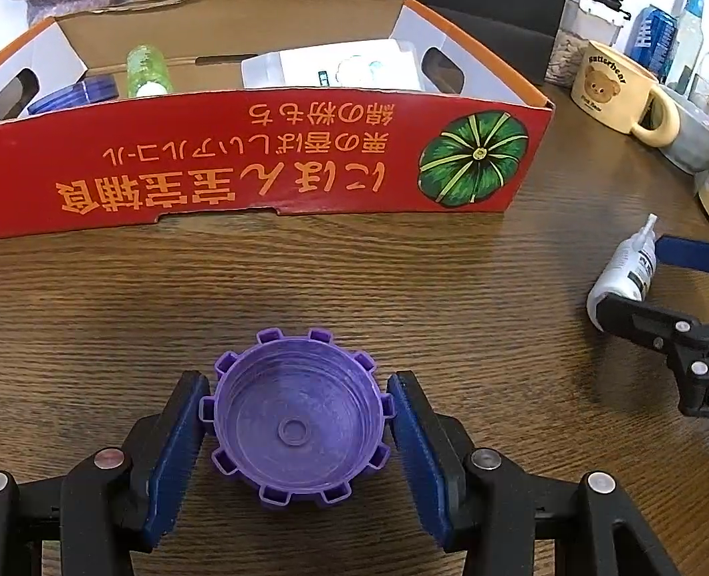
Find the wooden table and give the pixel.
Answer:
(33, 330)

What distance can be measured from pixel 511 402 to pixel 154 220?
0.174 m

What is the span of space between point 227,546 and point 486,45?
448mm

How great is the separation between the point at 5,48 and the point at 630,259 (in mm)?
401

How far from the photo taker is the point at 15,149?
0.119m

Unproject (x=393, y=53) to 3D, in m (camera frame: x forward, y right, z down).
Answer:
(0.165, 0.021, -0.105)

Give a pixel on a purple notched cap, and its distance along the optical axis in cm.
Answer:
[297,427], 11.0 cm

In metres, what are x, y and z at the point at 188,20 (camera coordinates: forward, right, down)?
(0.271, -0.132, -0.225)

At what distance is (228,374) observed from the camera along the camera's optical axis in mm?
106

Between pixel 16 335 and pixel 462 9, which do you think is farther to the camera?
pixel 462 9

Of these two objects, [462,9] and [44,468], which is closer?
[44,468]

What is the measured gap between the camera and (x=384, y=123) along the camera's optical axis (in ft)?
0.521

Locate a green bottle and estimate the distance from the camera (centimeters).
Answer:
(148, 73), 22.8 centimeters

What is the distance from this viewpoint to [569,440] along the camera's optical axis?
14.0 centimetres

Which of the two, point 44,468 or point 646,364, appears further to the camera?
point 646,364

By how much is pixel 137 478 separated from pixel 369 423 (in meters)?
0.063

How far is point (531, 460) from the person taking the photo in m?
0.133

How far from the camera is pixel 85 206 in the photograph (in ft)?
0.510

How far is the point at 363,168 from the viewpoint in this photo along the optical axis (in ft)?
0.580

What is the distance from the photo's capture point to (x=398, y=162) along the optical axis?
177 mm
